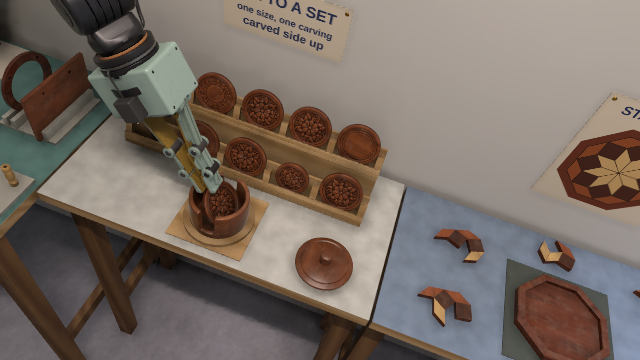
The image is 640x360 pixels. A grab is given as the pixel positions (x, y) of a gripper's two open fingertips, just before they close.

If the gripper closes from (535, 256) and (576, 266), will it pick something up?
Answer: Yes

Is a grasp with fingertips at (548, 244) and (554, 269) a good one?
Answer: Yes

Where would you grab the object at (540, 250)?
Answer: [[536, 245], [574, 272]]

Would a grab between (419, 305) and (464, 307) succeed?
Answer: No

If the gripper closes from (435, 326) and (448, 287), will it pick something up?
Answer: Yes

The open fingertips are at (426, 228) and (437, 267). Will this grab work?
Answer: No

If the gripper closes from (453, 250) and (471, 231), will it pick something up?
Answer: Yes

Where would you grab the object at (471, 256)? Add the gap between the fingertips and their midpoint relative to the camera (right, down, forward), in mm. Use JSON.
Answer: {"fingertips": [[455, 255], [481, 235]], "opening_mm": 89, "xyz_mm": [307, 135, 954]}

